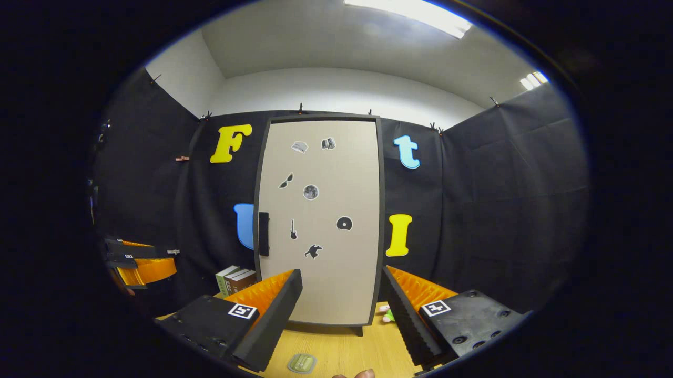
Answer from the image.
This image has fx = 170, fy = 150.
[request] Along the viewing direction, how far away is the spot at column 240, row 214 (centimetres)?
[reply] 70 centimetres
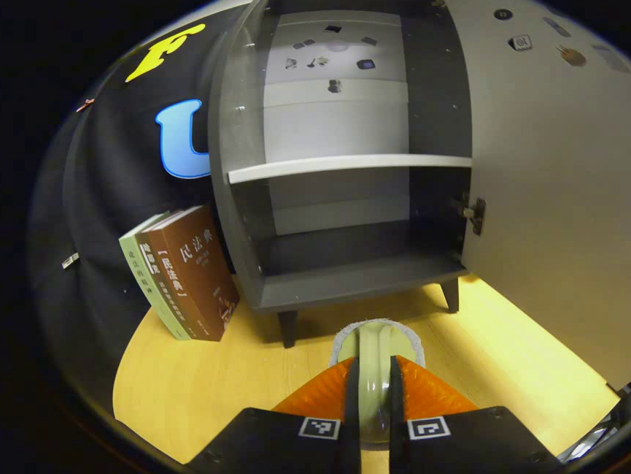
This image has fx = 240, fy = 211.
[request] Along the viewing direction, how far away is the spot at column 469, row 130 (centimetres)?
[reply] 27 centimetres
